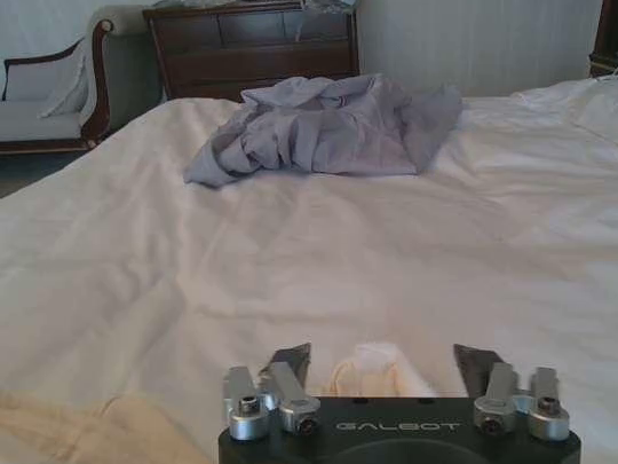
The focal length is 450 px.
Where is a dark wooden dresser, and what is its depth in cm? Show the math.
Location: (222, 50)
Edge pixels: (158, 57), (356, 42)
Size in the image = √((356 − 158)² + (57 − 42)²) = 199 px
Actual size ≈ 113.2 cm
Depth = focal length × actual size ÷ size in the image = 450 × 113.2 ÷ 199 = 256.0 cm
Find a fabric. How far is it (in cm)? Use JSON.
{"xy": [357, 125], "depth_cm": 77.4}
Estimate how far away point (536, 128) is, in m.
0.94
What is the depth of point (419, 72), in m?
3.05
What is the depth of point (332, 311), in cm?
41.2
